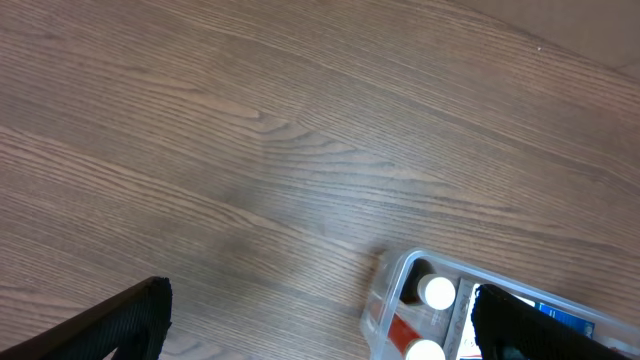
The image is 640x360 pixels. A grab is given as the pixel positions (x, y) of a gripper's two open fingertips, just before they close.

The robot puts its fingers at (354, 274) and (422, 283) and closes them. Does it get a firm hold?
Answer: No

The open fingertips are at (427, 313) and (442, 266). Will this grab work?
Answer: Yes

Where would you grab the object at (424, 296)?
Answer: [[415, 309], [435, 263]]

